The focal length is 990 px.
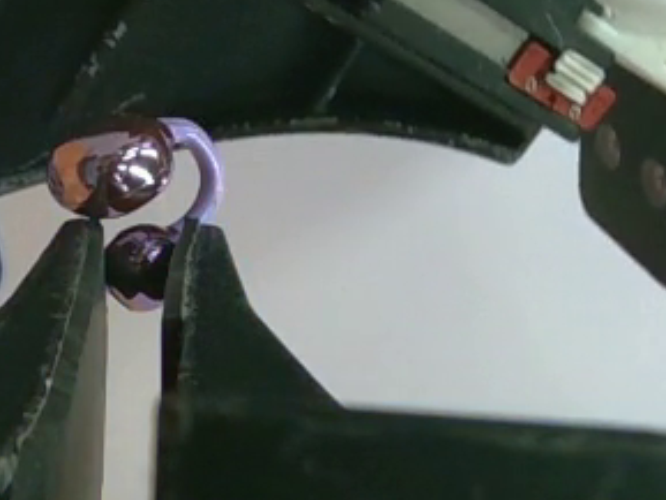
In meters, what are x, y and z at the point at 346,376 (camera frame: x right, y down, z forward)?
(0.006, 0.077, 0.639)

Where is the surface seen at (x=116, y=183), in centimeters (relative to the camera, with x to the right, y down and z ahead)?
(-3.0, -0.9, 13.3)

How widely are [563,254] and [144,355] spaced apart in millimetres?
601

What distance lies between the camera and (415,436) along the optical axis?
3.5 cm

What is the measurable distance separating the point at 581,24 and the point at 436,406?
490 millimetres

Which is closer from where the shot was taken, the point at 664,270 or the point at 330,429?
the point at 330,429

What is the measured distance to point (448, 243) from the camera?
67.1 centimetres

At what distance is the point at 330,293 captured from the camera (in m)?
0.66

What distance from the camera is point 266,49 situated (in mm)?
178

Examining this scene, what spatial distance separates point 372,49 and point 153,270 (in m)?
0.07

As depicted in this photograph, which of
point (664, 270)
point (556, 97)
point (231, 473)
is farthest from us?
point (664, 270)

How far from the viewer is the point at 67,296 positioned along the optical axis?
109 millimetres

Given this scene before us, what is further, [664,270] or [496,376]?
[496,376]

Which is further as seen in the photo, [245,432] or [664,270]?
[664,270]

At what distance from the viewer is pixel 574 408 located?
644mm

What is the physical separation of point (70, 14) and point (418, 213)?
0.52m

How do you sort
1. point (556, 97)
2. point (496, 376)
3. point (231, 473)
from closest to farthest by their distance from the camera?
point (231, 473) < point (556, 97) < point (496, 376)

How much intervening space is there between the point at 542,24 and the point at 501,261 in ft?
1.68

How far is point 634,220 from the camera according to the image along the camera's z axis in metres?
0.21

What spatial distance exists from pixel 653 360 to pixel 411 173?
18.5cm

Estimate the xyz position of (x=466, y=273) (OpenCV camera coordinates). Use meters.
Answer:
(0.083, 0.013, 0.665)

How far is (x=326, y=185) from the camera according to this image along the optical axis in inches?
26.75

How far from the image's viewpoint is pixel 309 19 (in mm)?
176
